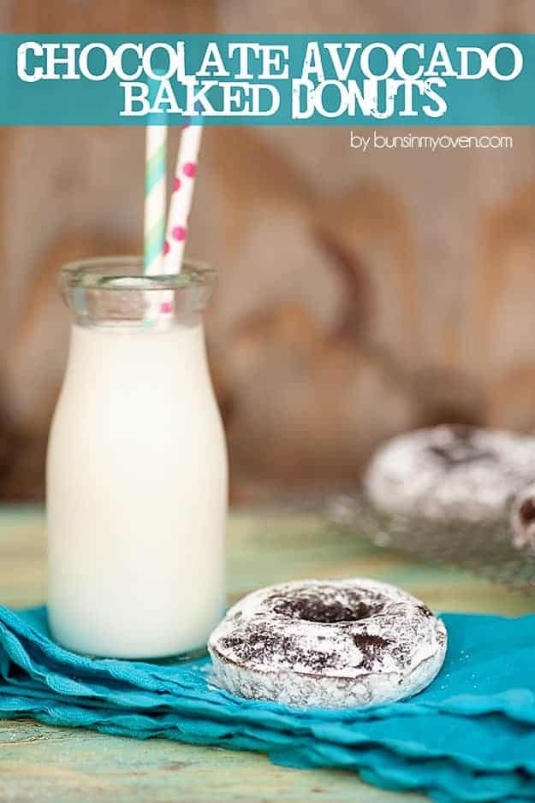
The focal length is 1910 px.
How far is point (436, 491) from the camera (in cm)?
81.9
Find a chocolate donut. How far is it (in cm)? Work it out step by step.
Location: (328, 645)
Opposite edges: (208, 646), (446, 640)
Apparent size = √((446 - 208)² + (646 - 640)²) = 238 px
Actual size ≈ 7.8 cm
Depth = focal length × actual size / apparent size = 1910 × 7.8 / 238 = 62.6 cm
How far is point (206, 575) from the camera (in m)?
0.69
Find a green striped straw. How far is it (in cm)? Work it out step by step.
Location: (154, 197)
Opposite edges: (154, 274), (156, 126)
Apparent size = √((156 - 154)² + (274 - 126)²) = 148 px
Actual size ≈ 5.2 cm
Depth = focal length × actual size / apparent size = 1910 × 5.2 / 148 = 67.1 cm
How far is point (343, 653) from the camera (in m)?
0.61
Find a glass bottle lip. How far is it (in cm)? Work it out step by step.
Location: (131, 276)
Opposite edges: (59, 274), (215, 278)
Apparent size = √((215 - 59)² + (278 - 274)²) = 156 px
Actual size ≈ 5.5 cm
Depth = focal length × actual size / apparent size = 1910 × 5.5 / 156 = 67.3 cm
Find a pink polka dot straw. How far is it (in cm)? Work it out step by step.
Location: (181, 198)
Opposite edges: (170, 272), (193, 125)
Apparent size = √((193 - 170)² + (272 - 125)²) = 149 px
Actual size ≈ 5.2 cm
Depth = focal length × actual size / apparent size = 1910 × 5.2 / 149 = 66.7 cm
